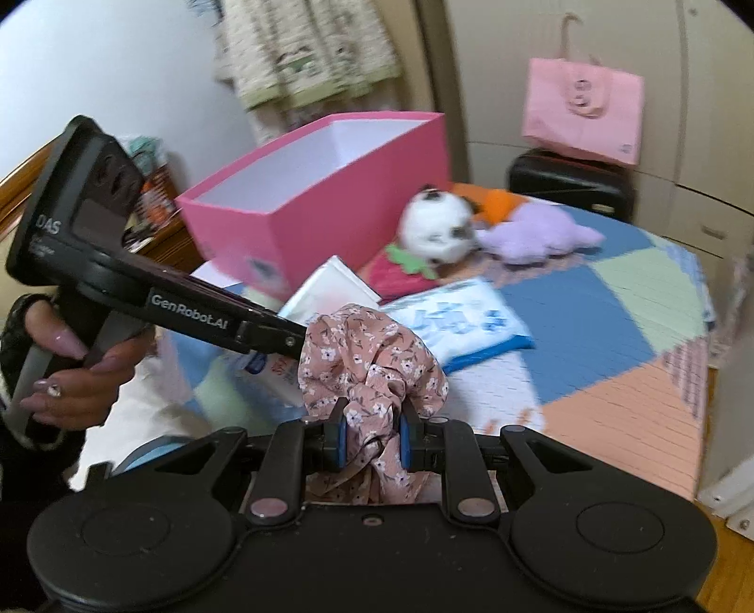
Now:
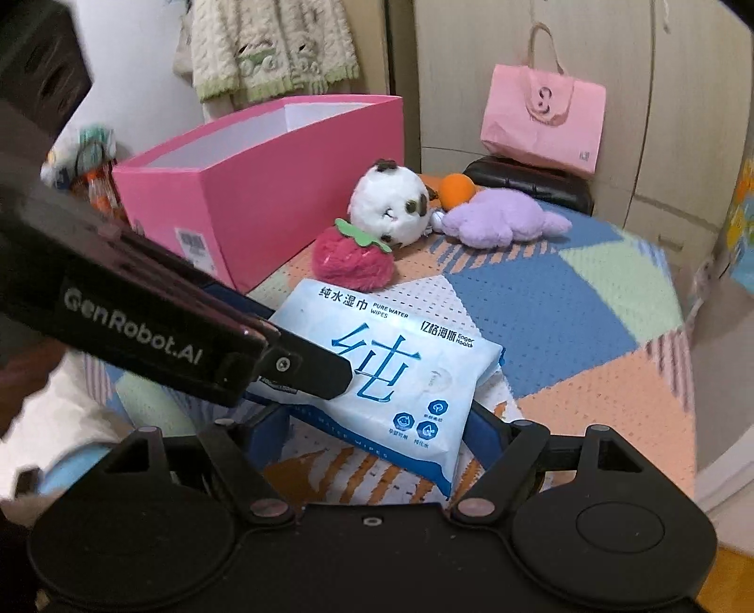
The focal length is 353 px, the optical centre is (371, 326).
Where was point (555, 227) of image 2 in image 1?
[587, 241]
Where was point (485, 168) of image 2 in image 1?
[530, 162]
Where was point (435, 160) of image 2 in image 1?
[481, 155]
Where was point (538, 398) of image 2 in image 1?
[558, 405]
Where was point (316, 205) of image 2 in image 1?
[371, 228]
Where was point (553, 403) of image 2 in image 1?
[570, 410]
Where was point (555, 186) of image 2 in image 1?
[597, 179]
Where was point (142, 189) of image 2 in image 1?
[210, 220]
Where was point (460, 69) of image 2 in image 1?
[498, 64]
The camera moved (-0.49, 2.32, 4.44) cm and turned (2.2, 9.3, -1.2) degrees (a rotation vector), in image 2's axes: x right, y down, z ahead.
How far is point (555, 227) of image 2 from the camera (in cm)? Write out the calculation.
Same point in image 1: (587, 241)
Lens distortion: too large to triangulate
Depth by eye: about 28.6 cm
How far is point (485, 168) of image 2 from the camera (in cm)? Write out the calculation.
Same point in image 1: (530, 162)
Lens distortion: too large to triangulate
Depth by eye: about 83.0 cm
